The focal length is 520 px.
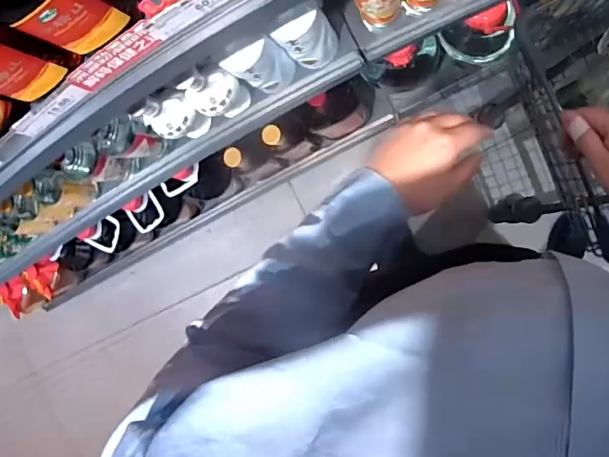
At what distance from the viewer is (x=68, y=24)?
416 millimetres

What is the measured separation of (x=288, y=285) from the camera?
410mm

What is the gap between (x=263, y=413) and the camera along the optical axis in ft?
0.667

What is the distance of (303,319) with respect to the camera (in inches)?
16.36

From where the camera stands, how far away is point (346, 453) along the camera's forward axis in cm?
18.7

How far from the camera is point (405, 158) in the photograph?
42.0 cm

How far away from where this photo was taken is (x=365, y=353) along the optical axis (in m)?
0.211

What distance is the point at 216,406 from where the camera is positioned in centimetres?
20.9

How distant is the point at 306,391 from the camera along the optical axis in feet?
0.677

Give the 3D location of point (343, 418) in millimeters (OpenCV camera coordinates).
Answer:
(13, 76, 197)
